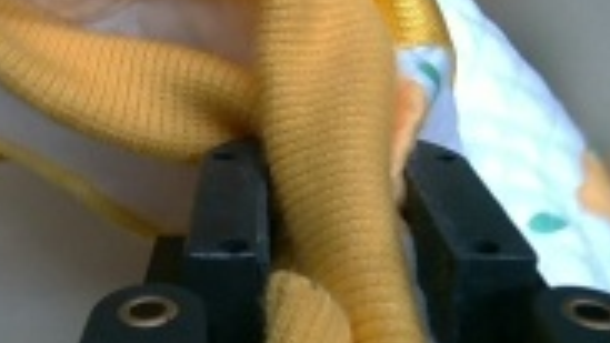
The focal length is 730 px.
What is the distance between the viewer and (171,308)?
0.070m

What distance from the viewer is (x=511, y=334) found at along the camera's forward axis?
7.7 centimetres

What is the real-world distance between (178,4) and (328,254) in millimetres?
47

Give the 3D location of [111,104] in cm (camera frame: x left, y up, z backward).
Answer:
(2.7, 0.9, -9.9)

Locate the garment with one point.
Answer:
(218, 28)

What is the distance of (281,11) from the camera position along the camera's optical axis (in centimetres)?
9.3

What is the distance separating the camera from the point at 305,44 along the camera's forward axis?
9.3 cm

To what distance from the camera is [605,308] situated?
72 millimetres

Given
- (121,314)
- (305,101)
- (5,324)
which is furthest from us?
(5,324)

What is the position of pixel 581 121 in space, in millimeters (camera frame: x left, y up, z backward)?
(-68, 12, -183)

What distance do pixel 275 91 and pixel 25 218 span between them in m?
0.111

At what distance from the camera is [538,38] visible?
0.188 m

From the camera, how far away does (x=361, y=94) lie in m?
0.092

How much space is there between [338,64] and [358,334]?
34 mm

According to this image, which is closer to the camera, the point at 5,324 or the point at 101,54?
the point at 101,54

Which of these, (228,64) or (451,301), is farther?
(228,64)

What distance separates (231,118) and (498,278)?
4.5 cm

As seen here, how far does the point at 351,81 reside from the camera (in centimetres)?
9.2
